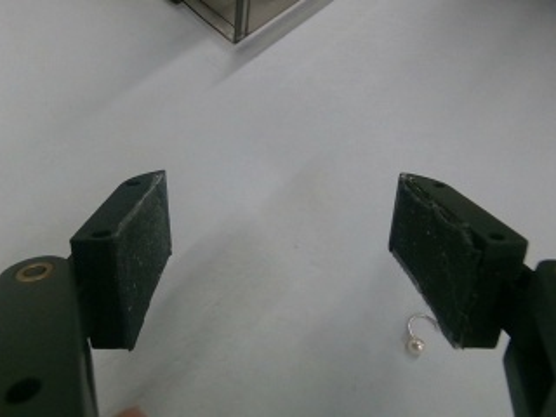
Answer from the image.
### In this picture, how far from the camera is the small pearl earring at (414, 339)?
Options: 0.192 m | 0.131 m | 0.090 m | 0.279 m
0.131 m

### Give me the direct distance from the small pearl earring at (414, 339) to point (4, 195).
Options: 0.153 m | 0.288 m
0.153 m

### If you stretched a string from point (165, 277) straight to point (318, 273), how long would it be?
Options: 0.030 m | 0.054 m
0.054 m

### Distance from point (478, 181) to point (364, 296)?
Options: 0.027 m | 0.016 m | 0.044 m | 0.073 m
0.073 m

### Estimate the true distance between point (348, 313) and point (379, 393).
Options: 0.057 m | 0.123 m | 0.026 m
0.026 m

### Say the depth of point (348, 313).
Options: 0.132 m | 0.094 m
0.132 m

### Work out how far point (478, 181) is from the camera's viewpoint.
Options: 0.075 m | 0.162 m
0.162 m

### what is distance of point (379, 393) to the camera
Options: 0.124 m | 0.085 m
0.124 m

